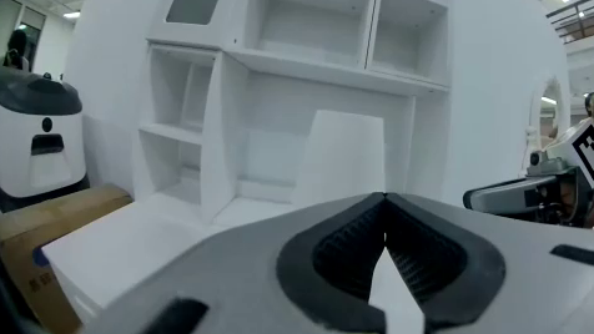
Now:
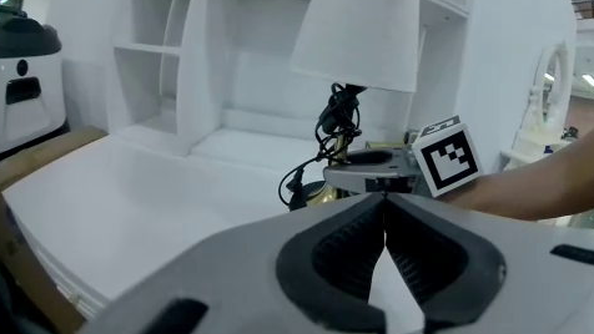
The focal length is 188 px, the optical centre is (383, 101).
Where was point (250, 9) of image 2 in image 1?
[258, 92]
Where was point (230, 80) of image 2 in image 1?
[243, 154]
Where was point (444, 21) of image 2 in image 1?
[430, 94]
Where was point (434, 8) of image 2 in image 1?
[418, 87]
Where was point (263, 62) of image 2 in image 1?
[272, 139]
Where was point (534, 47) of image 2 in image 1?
[524, 90]
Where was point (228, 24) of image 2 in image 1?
[240, 107]
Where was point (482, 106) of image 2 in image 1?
[478, 157]
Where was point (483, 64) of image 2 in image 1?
[474, 118]
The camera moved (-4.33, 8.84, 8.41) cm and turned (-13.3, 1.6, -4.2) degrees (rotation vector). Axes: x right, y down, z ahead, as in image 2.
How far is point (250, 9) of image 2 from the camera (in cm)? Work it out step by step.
Same point in image 1: (258, 92)
Lens distortion: too large to triangulate
Depth ~ 50.1 cm
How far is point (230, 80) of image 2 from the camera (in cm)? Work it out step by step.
Same point in image 1: (243, 154)
Lens distortion: too large to triangulate
Depth ~ 51.3 cm
